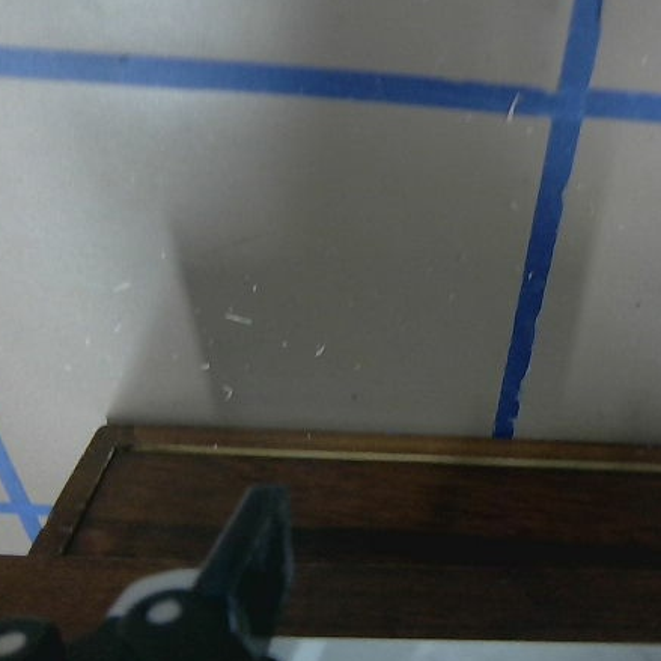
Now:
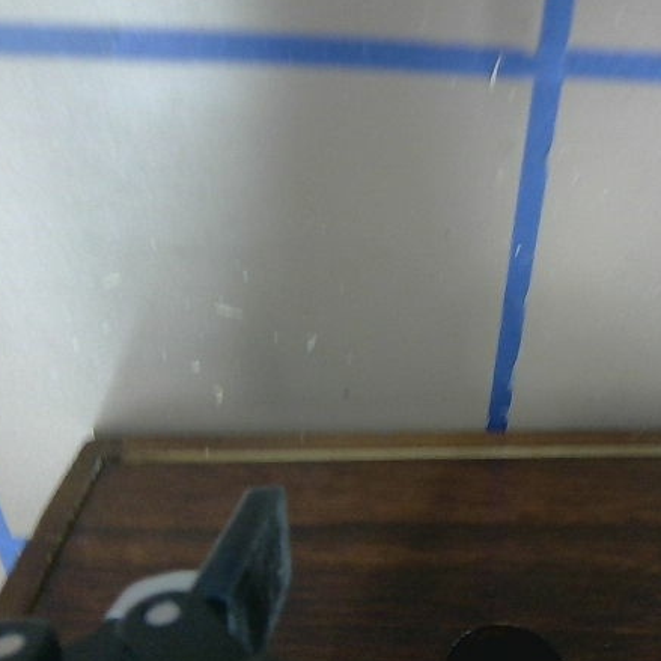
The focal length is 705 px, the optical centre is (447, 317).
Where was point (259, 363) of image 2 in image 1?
[269, 368]
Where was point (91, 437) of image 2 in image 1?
[103, 424]
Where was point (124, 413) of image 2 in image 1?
[135, 404]
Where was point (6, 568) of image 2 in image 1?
[31, 529]
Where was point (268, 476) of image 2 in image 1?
[276, 475]
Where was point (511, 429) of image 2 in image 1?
[517, 438]
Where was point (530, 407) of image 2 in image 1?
[537, 419]
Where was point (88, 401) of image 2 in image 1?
[103, 393]
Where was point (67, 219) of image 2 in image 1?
[78, 231]
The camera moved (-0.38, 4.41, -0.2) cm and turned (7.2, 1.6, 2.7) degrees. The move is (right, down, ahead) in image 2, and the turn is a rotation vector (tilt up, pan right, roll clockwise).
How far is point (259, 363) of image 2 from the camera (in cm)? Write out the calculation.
Match in image 1: (269, 368)
Lens distortion: small
Corrected for the turn = (269, 368) rotated by (-7.2, -1.6, -2.7) degrees = (249, 468)
Shift in y = 468 - 363 = 105 px
Pixels from centre = 468 - 317 = 151 px
Depth = (focal length * move down - pixels from centre * move ahead) / shift = (705 * 4.41 - 151 * (-0.2)) / 105 = (3109.05 - (-30.2)) / 105 = 3139.25 / 105 = 29.9 cm
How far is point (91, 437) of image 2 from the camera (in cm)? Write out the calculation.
Match in image 1: (103, 424)
Lens distortion: small
Corrected for the turn = (103, 424) rotated by (-7.2, -1.6, -2.7) degrees = (76, 537)
Shift in y = 537 - 437 = 100 px
Pixels from centre = 537 - 317 = 220 px
Depth = (focal length * move down - pixels from centre * move ahead) / shift = (705 * 4.41 - 220 * (-0.2)) / 100 = (3109.05 - (-44)) / 100 = 3153.05 / 100 = 31.5 cm
